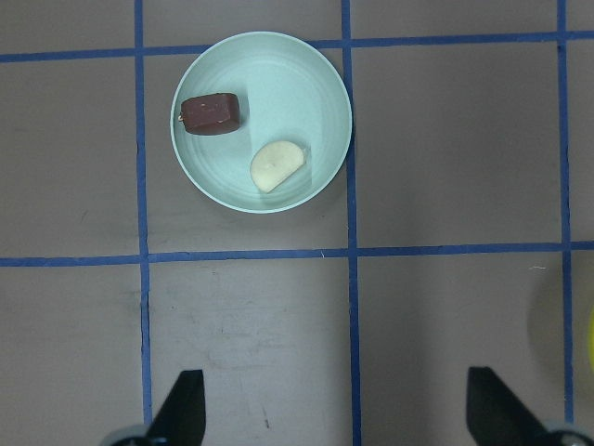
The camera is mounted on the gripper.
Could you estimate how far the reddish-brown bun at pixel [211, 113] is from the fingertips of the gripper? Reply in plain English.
The Euclidean distance from the gripper fingertips to the reddish-brown bun at pixel [211, 113] is 36.0cm.
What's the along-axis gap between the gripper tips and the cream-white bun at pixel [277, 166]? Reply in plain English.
In the pointing direction, the distance still to close between the jaws and the cream-white bun at pixel [277, 166] is 34.4cm.
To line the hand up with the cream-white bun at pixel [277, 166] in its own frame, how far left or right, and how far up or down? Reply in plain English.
The alignment correction needed for the cream-white bun at pixel [277, 166] in the end effector's frame is 3.7cm left and 8.8cm up.
